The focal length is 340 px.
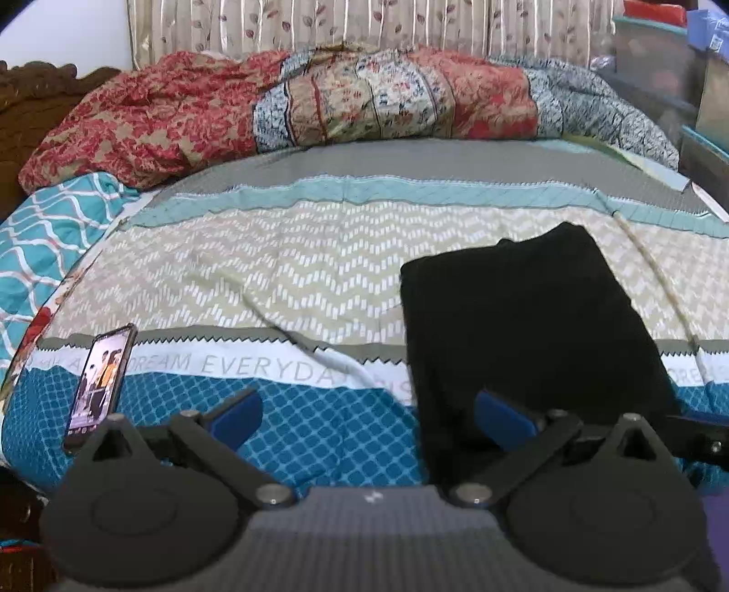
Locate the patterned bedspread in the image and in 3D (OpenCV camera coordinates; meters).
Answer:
[273, 283], at (-0.104, -0.032, 0.341)

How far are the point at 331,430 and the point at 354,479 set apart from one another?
43 mm

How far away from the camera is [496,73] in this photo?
0.606 m

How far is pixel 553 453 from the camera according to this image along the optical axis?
7.0 centimetres

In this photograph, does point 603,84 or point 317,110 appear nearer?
point 317,110

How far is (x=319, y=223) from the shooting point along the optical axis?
43.4 centimetres

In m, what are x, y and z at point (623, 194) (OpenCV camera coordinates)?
(0.482, -0.230, 0.494)

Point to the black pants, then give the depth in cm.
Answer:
(523, 328), 22.2 cm

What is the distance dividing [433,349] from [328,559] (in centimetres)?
19.6

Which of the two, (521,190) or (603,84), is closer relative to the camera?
(521,190)

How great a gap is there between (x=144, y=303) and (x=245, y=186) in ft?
0.989

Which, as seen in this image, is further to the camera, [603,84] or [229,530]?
[603,84]

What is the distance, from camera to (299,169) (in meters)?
0.584

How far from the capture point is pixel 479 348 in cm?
22.0

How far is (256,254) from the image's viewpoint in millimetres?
396

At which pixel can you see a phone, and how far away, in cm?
(100, 378), 26.7 cm

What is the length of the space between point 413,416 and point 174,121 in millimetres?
832

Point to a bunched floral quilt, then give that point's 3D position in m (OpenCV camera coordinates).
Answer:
(283, 105), at (-0.195, -0.450, 0.617)

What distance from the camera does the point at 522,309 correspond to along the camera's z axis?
232mm

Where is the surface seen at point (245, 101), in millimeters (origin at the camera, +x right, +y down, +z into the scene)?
(-309, -515, 666)

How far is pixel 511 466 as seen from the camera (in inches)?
2.63
